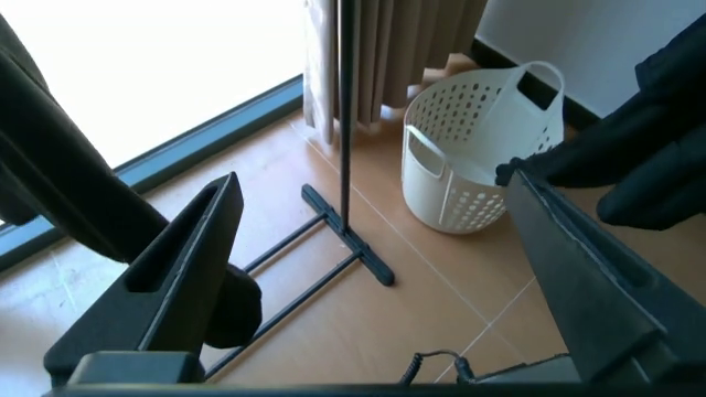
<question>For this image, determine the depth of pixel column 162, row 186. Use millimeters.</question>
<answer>Approximately 1225 millimeters</answer>
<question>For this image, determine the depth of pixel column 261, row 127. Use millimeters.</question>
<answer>Approximately 1358 millimeters</answer>
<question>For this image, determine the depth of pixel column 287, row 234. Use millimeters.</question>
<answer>Approximately 1132 millimeters</answer>
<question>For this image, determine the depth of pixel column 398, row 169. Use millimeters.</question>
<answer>Approximately 1267 millimeters</answer>
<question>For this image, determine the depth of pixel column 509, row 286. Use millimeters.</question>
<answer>Approximately 1032 millimeters</answer>
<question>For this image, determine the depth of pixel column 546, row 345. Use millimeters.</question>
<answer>Approximately 936 millimeters</answer>
